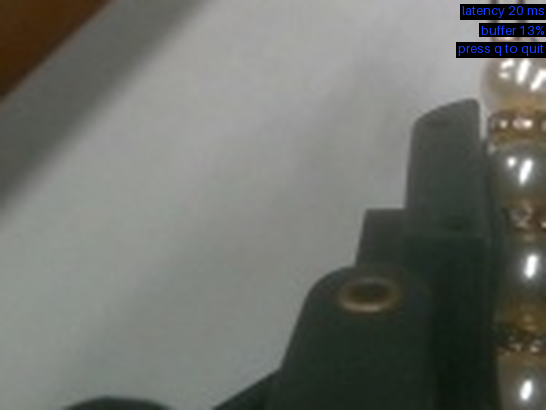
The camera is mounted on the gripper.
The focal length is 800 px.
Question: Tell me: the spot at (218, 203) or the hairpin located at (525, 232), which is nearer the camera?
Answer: the hairpin located at (525, 232)

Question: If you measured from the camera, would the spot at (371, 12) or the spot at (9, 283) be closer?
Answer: the spot at (9, 283)

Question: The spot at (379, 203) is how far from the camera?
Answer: 13.6 centimetres

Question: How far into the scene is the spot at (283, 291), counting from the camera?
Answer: 12.9 centimetres

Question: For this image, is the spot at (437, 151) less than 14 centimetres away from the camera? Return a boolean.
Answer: true

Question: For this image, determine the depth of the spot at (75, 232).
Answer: 13.0 centimetres

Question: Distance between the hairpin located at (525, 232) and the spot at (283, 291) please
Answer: 5.0 centimetres

